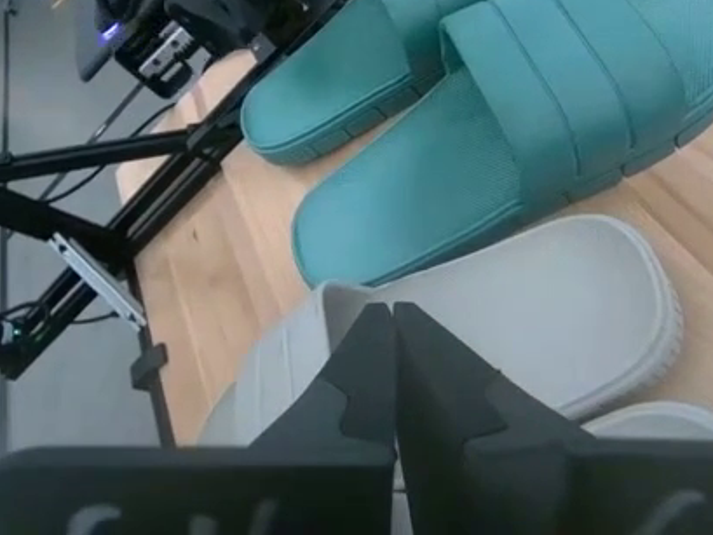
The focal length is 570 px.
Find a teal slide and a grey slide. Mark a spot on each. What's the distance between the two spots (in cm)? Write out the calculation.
Teal slide: pixel (598, 58), depth: about 23.3 cm
Grey slide: pixel (556, 300), depth: about 22.8 cm
Offset in the image plane: about 10.1 cm
Depth offset = 23.3 - 22.8 = 0.5 cm
Distance = sqrt(offset in the image plane^2 + depth offset^2) = sqrt(10.1^2 + 0.5^2) = 10.1 cm
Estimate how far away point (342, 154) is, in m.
0.374
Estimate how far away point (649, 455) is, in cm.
3.6
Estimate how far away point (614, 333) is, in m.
0.209
